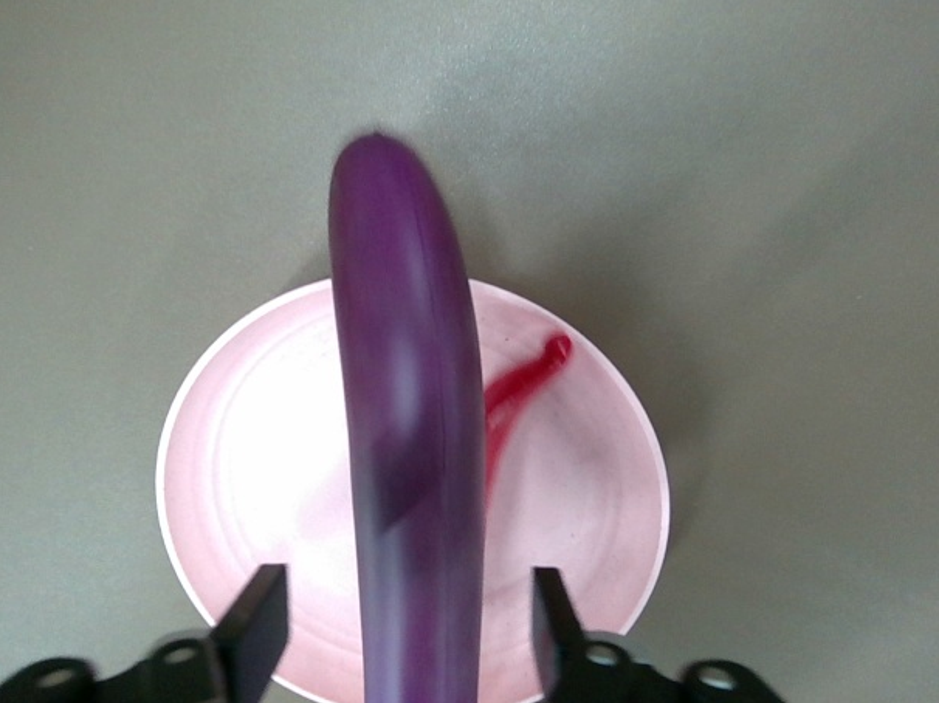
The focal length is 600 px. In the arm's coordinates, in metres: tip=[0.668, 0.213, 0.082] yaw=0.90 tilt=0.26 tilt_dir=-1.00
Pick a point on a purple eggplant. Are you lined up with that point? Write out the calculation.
Purple eggplant: at (406, 332)
Where the gripper would land: (410, 592)
Gap right in the picture ≈ 0.004 m
Gap up in the picture ≈ 0.077 m
Picture right, in the arm's axes = (cos(yaw), sin(yaw)) = (cos(0.90), sin(0.90)) = (0.622, 0.783)
Picture up, in the arm's axes = (-sin(yaw), cos(yaw)) = (-0.783, 0.622)
Move = gap right × picture right + gap up × picture up = 0.004 × (0.622, 0.783) + 0.077 × (-0.783, 0.622) = (-0.058, 0.051) m
Target = tip + move = (0.668, 0.213) + (-0.058, 0.051) = (0.610, 0.264) m
Length of the move = √((-0.058)² + 0.051²) = 0.077 m
Lined up (within 0.02 m)? 0.077 ≥ 0.02, so no
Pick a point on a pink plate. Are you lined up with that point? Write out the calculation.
Pink plate: at (251, 456)
Where the gripper would land: (410, 592)
Gap right in the picture ≈ -0.077 m
Gap up in the picture ≈ -0.001 m
Picture right, in the arm's axes = (cos(yaw), sin(yaw)) = (cos(0.90), sin(0.90)) = (0.622, 0.783)
Picture up, in the arm's axes = (-sin(yaw), cos(yaw)) = (-0.783, 0.622)
Move = gap right × picture right + gap up × picture up = -0.077 × (0.622, 0.783) + (-0.001) × (-0.783, 0.622) = (-0.047, -0.061) m
Target = tip + move = (0.668, 0.213) + (-0.047, -0.061) = (0.621, 0.152) m
Length of the move = √((-0.047)² + (-0.061)²) = 0.077 m
Lined up (within 0.02 m)? 0.077 ≥ 0.02, so no
